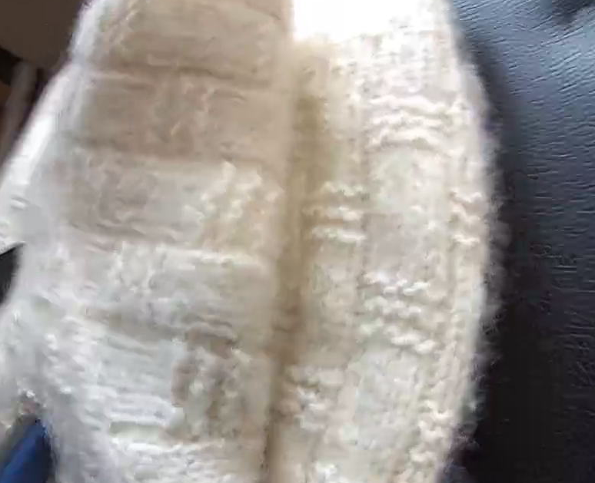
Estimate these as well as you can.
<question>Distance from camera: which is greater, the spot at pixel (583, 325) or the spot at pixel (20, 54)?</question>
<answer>the spot at pixel (20, 54)</answer>
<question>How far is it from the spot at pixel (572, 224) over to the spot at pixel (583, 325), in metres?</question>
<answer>0.022 m</answer>
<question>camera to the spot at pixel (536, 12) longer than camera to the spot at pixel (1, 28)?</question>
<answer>no</answer>
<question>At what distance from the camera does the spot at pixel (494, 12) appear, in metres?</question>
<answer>0.121 m</answer>
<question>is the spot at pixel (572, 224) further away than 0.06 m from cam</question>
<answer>yes</answer>
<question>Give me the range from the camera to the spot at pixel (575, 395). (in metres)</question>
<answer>0.084 m</answer>
